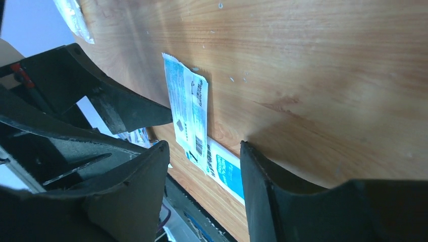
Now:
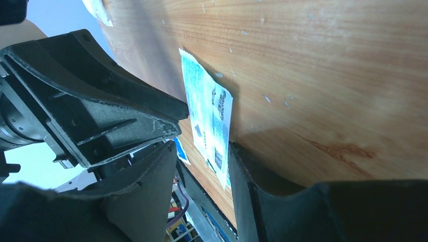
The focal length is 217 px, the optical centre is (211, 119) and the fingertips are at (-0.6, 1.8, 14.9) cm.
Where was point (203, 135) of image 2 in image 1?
[184, 127]
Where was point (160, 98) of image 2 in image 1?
[148, 105]
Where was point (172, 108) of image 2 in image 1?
[159, 113]
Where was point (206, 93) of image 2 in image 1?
[186, 86]
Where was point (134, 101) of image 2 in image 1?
[122, 109]
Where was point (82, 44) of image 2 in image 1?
[74, 57]
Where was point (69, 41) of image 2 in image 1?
[60, 55]
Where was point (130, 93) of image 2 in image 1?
[120, 101]
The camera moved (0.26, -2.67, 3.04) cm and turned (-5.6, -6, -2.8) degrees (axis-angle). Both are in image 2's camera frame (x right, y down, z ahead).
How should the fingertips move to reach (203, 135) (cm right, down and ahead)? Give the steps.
In image 1: (184, 127)
Lens distortion: small
With the camera's turn undone = (184, 127) rotated by (5.6, 6, 2.8) degrees = (207, 105)
Parallax in y = 105 − 135 = -30 px
Pixels from centre = 105 − 119 = -14 px
Depth = (focal length × move down − pixels from centre × move ahead) / parallax = (217 × (-2.67) − (-14) × 3.04) / (-30) = (-579.39 − (-42.56)) / (-30) = -536.83 / (-30) = 17.9 cm
Right of the camera = (x − centre x) × depth / focal length = (203 − 211) × 17.9 / 217 = -0.7 cm
Down from the camera = (y − centre y) × depth / focal length = (135 − 119) × 17.9 / 217 = 1.3 cm
From the fingertips = (right, down, depth) − fingertips = (-0.7, 1.3, 17.9) − (-0.6, 1.8, 14.9) = (-0.1, -0.5, 3.0) cm
If I closed now, would that point be between the fingertips? no
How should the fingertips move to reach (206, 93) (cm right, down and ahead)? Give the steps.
In image 1: (186, 86)
Lens distortion: small
With the camera's turn undone = (186, 86) rotated by (5.6, 6, 2.8) degrees = (211, 64)
Parallax in y = 64 − 93 = -29 px
Pixels from centre = 64 − 119 = -55 px
Depth = (focal length × move down − pixels from centre × move ahead) / parallax = (217 × (-2.67) − (-55) × 3.04) / (-29) = (-579.39 − (-167.2)) / (-29) = -412.19 / (-29) = 14.2 cm
Right of the camera = (x − centre x) × depth / focal length = (206 − 211) × 14.2 / 217 = -0.3 cm
Down from the camera = (y − centre y) × depth / focal length = (93 − 119) × 14.2 / 217 = -1.7 cm
From the fingertips = (right, down, depth) − fingertips = (-0.3, -1.7, 14.2) − (-0.6, 1.8, 14.9) = (0.3, -3.5, -0.7) cm
If I closed now, would that point be between the fingertips? no
